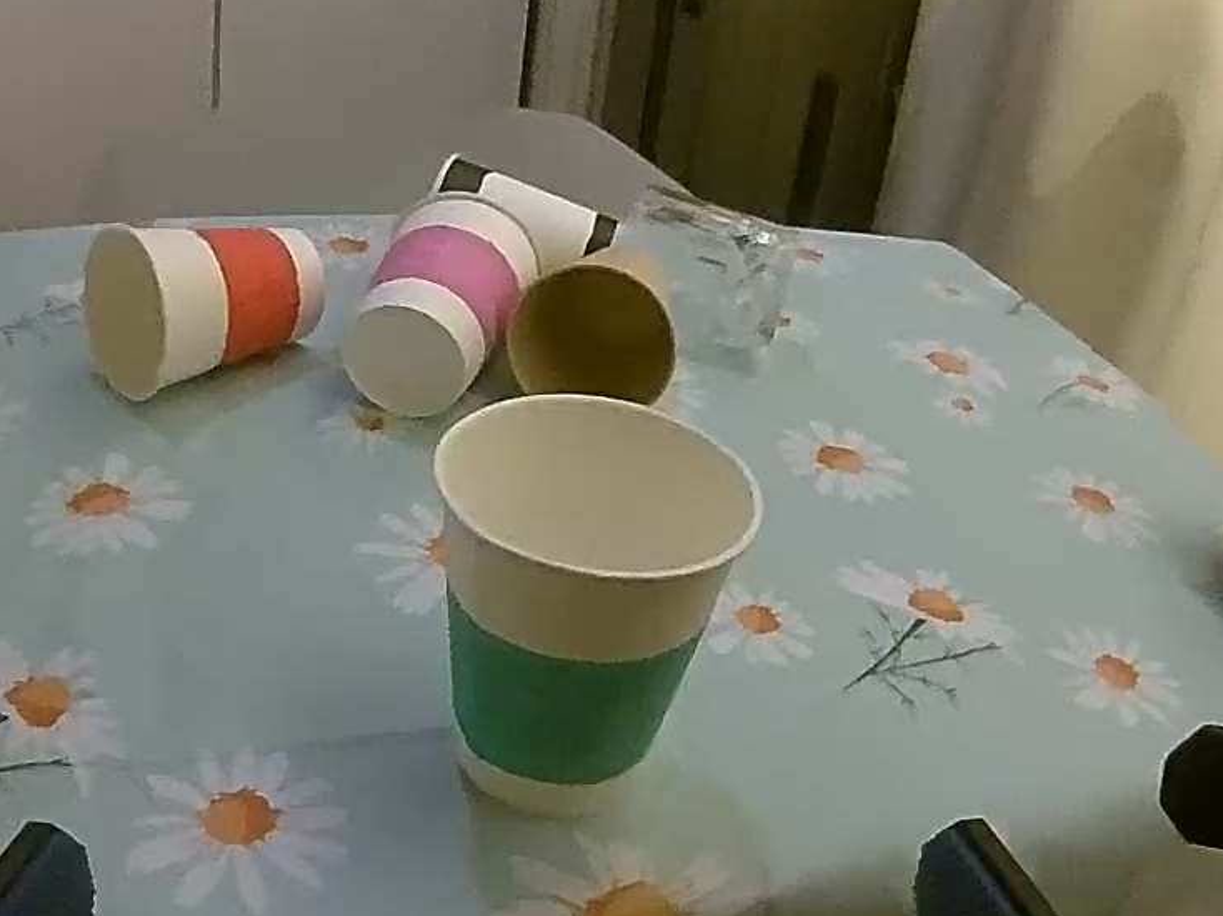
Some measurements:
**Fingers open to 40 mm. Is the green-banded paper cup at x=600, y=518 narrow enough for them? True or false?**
false

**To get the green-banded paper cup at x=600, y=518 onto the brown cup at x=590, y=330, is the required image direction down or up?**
up

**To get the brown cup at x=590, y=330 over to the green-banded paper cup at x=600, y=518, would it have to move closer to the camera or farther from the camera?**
closer

